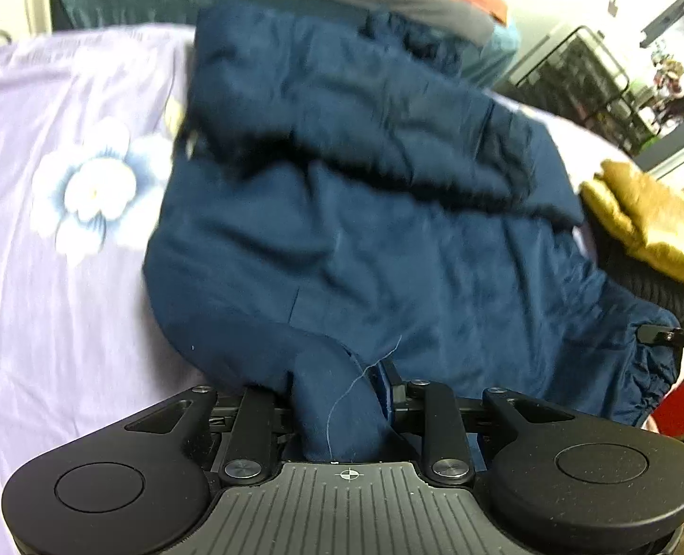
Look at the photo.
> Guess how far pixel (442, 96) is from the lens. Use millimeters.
341 millimeters.
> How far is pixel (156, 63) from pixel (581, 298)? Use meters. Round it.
Roughly 0.57 meters.
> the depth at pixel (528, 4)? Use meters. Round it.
Somewhere near 1.03 meters.
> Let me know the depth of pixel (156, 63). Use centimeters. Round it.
Maybe 30 centimeters.
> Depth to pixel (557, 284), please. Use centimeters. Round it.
The camera is 37 centimeters from pixel (557, 284).
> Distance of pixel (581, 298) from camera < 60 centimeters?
yes
